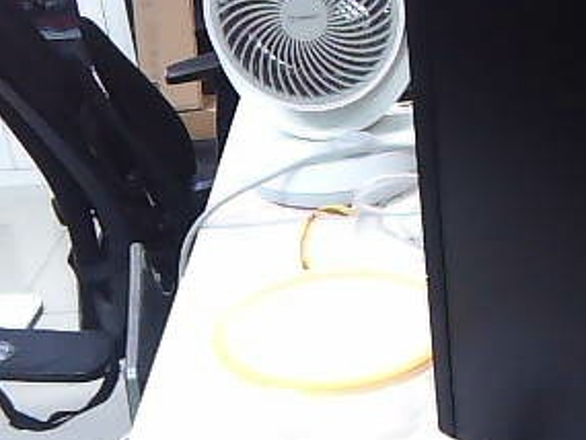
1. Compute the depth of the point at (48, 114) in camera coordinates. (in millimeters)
Roughly 1448 mm.
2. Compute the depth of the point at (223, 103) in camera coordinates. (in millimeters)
Roughly 1787 mm.
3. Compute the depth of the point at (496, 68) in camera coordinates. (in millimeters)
Roughly 393 mm.
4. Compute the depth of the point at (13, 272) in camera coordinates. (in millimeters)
Roughly 2717 mm.
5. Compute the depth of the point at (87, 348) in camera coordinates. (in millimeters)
Roughly 1424 mm.
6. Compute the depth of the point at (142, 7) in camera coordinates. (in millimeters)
Roughly 3140 mm.
